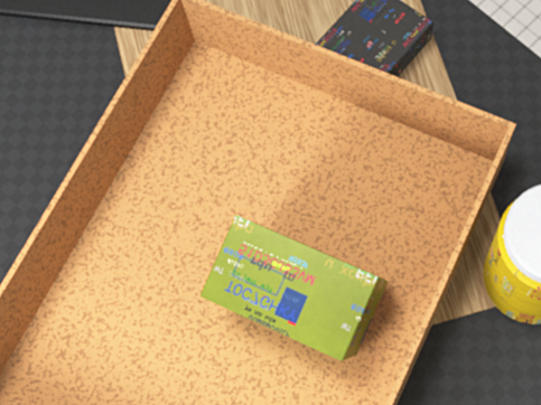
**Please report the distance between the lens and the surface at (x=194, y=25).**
Around 0.832 m.

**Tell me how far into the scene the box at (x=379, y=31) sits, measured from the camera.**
Around 0.817 m.

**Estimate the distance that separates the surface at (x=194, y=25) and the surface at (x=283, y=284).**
Around 0.271 m.

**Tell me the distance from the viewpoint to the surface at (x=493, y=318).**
Around 0.751 m.

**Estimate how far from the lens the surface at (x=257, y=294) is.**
Around 0.687 m.

